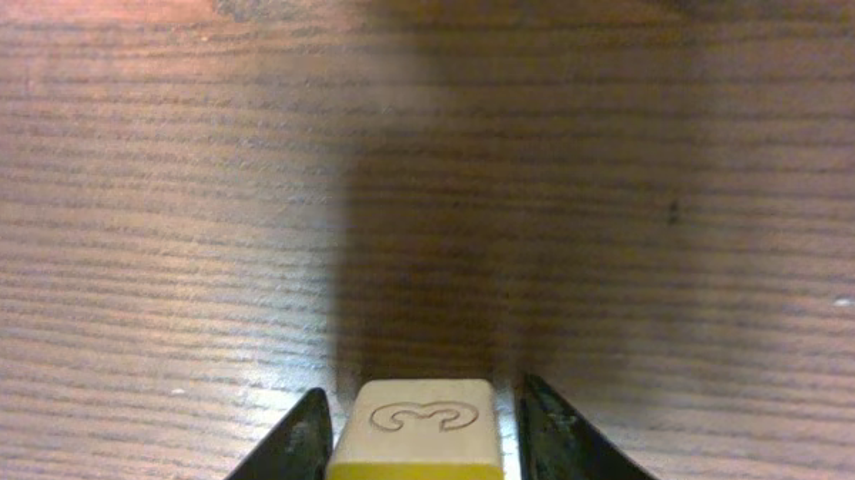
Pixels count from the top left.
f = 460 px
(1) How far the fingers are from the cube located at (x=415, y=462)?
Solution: 0.024 m
